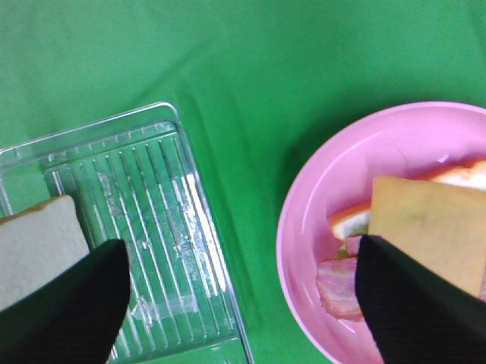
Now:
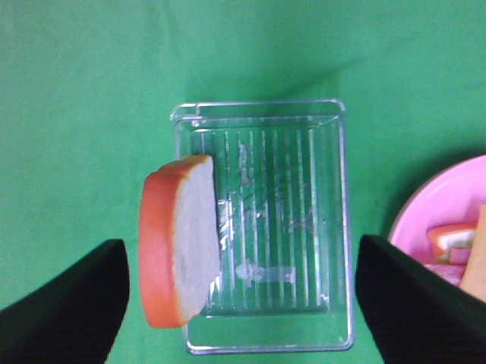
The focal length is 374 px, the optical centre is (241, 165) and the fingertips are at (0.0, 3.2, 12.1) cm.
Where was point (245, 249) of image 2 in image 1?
[137, 288]
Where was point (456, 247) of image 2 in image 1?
[352, 235]
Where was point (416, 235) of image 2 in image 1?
[317, 226]
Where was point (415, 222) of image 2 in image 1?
[312, 212]
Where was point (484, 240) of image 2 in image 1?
[380, 221]
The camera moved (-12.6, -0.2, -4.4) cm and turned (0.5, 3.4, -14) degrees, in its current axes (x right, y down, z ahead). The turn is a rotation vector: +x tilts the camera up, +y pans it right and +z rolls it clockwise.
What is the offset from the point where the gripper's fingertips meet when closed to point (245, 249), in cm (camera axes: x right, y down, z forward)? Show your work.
Same point in image 1: (137, 288)
Lens distortion: small
With the camera's turn undone = (137, 288) rotated by (-0.5, -3.4, 14) degrees = (85, 262)
Parallax in x = 85 - 245 = -160 px
Pixels from centre = 85 - 241 = -156 px
Depth = (focal length × move right - pixels from centre × move ahead) / parallax = (374 × (-12.6) - (-156) × (-4.4)) / (-160) = (-4712.4 - 686.4) / (-160) = -5398.8 / (-160) = 33.7 cm
Right of the camera = (x - centre x) × depth / focal length = (245 - 241) × 33.7 / 374 = 0.4 cm
Down from the camera = (y - centre y) × depth / focal length = (249 - 165) × 33.7 / 374 = 7.6 cm
From the fingertips = (right, down, depth) - fingertips = (0.4, 7.6, 33.7) - (0.0, 3.2, 12.1) = (0.4, 4.4, 21.6) cm
Between the fingers? no
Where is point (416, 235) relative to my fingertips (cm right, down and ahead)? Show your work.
Same point in image 1: (317, 226)
Lens distortion: small
With the camera's turn undone = (317, 226) rotated by (-0.5, -3.4, 14) degrees = (277, 243)
Parallax in x = 277 - 416 = -139 px
Pixels from centre = 277 - 241 = 36 px
Depth = (focal length × move right - pixels from centre × move ahead) / parallax = (374 × (-12.6) - 36 × (-4.4)) / (-139) = (-4712.4 - (-158.4)) / (-139) = -4554 / (-139) = 32.8 cm
Right of the camera ≈ 15.1 cm
Down from the camera ≈ 6.1 cm
From the fingertips = (right, down, depth) - fingertips = (15.1, 6.1, 32.8) - (0.0, 3.2, 12.1) = (15.1, 2.9, 20.7) cm
Between the fingers? no
